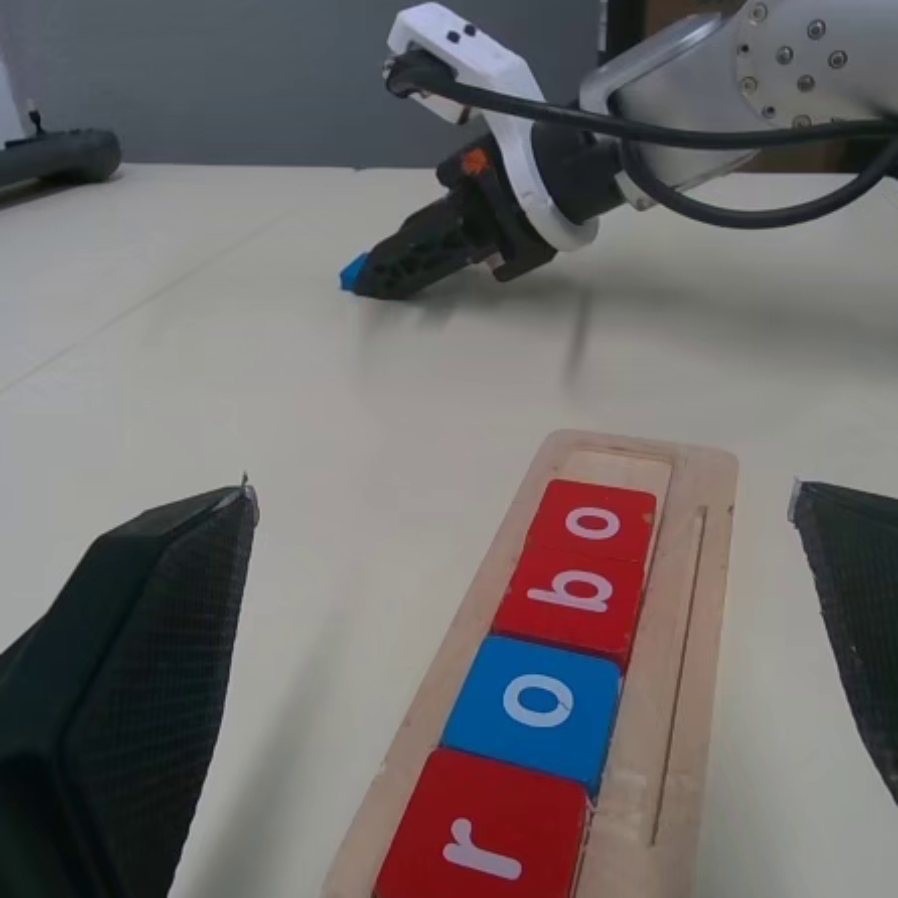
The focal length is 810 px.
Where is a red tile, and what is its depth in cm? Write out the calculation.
Position in the image: (488, 838)
Edges: (399, 829), (575, 873)
Size in pixels = √((575 - 399)² + (873 - 829)²) = 181 px
Real size ≈ 2.9 cm
Depth = focal length · real size / size in pixels = 810 · 2.9 / 181 = 13.0 cm
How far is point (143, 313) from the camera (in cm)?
41.5
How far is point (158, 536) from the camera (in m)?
0.078
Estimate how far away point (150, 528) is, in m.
0.080
